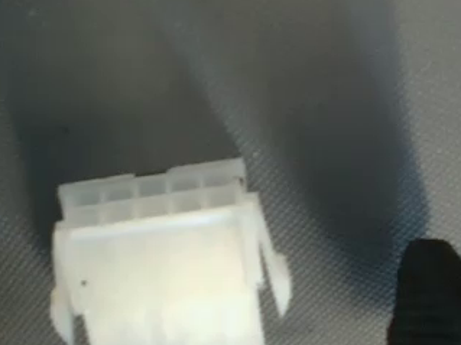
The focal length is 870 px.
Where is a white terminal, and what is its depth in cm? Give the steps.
Location: (161, 269)
Opposite edges: (55, 285), (278, 252)
Size in the image = √((278 − 55)² + (285 − 252)²) = 225 px
True size ≈ 3.0 cm
Distance = focal length × true size / size in the image = 870 × 3.0 / 225 = 11.6 cm
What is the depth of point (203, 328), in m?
0.117
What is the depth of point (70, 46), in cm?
10.8
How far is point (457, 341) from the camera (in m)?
0.097
